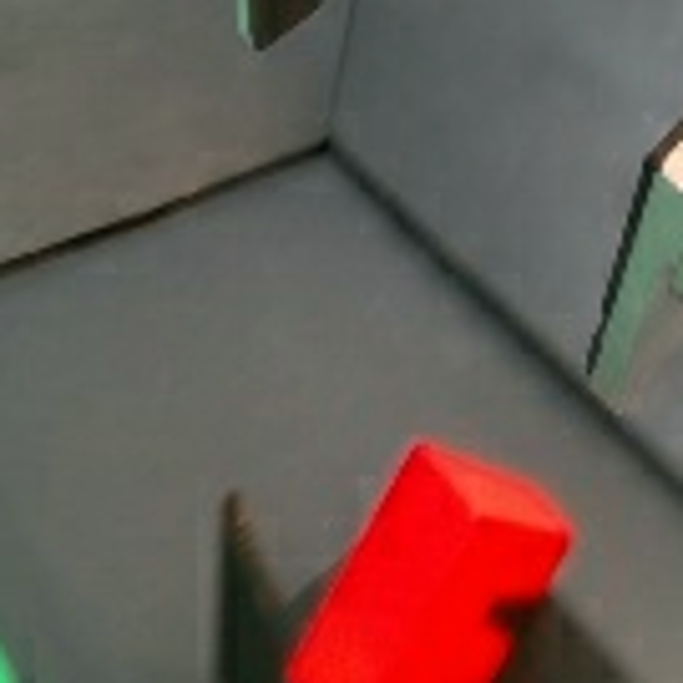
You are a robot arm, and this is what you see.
Measured from the camera, the farther of the surface at 255,336 and the surface at 675,194 is the surface at 255,336.
In camera coordinates, the surface at 407,498 has a depth of 21.5 cm.
The depth of the surface at 316,98 minus the depth of the surface at 139,260 comes out to 8.3 cm.
The estimated depth of the surface at 422,93 from the camera is 50.2 cm.
From the viewpoint of this photo, the surface at 93,432 is 36.3 cm away.
